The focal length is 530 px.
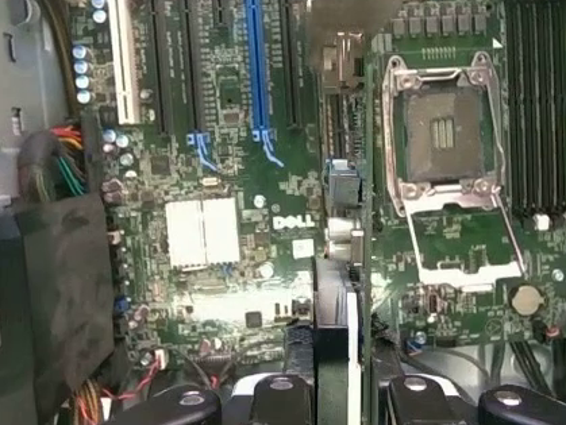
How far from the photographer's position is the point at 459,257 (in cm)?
34.8

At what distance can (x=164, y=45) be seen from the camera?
330mm

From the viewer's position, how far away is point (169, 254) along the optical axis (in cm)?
35.1

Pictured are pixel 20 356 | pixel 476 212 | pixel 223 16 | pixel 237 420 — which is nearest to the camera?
pixel 237 420

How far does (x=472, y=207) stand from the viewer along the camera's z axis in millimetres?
342

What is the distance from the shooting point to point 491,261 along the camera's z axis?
348 mm

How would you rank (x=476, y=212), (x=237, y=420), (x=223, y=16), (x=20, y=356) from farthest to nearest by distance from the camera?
(x=476, y=212)
(x=223, y=16)
(x=20, y=356)
(x=237, y=420)

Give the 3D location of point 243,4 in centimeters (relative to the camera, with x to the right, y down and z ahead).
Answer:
(-2.4, -13.0, 32.6)

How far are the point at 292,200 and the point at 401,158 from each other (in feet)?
0.247

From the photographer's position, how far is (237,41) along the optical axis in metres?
0.331

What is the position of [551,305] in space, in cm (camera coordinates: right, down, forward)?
(18.1, 6.3, 35.2)

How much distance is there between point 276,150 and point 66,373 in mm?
171

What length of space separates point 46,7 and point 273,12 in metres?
0.135

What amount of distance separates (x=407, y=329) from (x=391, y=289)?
30 mm

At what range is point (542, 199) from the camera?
1.110 ft

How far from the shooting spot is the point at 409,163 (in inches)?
13.26

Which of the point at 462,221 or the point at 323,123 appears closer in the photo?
the point at 323,123

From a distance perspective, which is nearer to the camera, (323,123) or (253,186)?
(323,123)

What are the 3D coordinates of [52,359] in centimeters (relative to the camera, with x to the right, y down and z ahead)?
(-10.7, 6.8, 25.7)

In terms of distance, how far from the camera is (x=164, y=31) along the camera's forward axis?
12.98 inches

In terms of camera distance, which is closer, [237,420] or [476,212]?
[237,420]

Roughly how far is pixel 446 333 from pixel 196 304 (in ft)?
0.548

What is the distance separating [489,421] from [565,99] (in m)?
0.297
